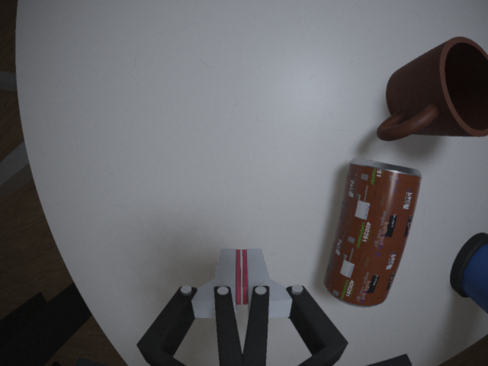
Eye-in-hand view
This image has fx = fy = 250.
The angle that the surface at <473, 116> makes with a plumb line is 1 degree.
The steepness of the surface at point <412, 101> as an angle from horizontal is 89 degrees.
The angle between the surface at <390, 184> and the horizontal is 18 degrees.
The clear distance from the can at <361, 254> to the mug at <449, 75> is 0.7 in.
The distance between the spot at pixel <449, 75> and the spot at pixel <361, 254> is 7.4 in.
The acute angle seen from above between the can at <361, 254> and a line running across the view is 83 degrees.
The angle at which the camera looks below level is 79 degrees.
